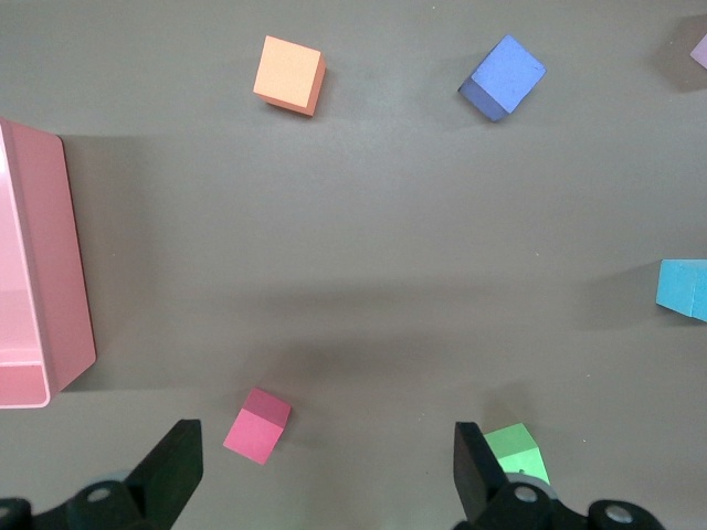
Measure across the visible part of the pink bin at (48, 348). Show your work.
Actual size ≈ 31.2 cm
Edge pixels: (48, 134), (48, 402)
Size in the image = 402 − 134 = 268 px
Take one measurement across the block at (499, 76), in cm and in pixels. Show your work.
Actual size ≈ 5.9 cm
Edge pixels: (482, 61), (523, 97)
Size in the image = √((523 − 482)² + (97 − 61)²) = 55 px
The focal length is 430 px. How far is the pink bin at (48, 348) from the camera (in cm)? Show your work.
Depth = focal length × actual size / size in the image = 430 × 31.2 / 268 = 50.1 cm
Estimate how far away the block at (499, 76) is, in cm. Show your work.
Depth = focal length × actual size / size in the image = 430 × 5.9 / 55 = 46.1 cm
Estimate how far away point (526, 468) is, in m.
0.543
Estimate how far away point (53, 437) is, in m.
0.607
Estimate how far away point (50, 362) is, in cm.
48.5
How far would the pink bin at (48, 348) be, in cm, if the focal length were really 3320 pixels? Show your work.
Depth = focal length × actual size / size in the image = 3320 × 31.2 / 268 = 386.5 cm
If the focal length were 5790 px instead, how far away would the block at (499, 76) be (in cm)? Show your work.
Depth = focal length × actual size / size in the image = 5790 × 5.9 / 55 = 621.1 cm
